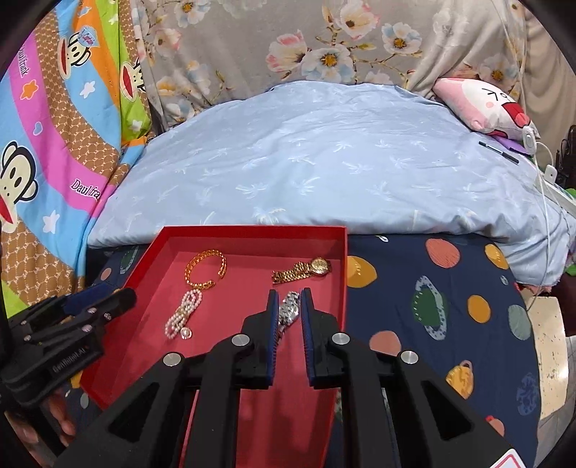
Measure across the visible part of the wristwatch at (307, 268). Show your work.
Real span: about 6.5 cm
Edges: (272, 275), (330, 265)
Span in pixels = sqrt((330 - 272)^2 + (275 - 265)^2) = 59 px
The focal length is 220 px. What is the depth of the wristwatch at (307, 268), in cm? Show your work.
Distance from the camera = focal length * real span / span in pixels = 220 * 6.5 / 59 = 24.2 cm
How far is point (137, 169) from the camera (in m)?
0.519
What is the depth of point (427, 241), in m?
0.234
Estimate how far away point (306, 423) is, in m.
0.135
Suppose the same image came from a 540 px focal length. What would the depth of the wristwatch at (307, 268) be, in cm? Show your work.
Distance from the camera = focal length * real span / span in pixels = 540 * 6.5 / 59 = 59.5 cm
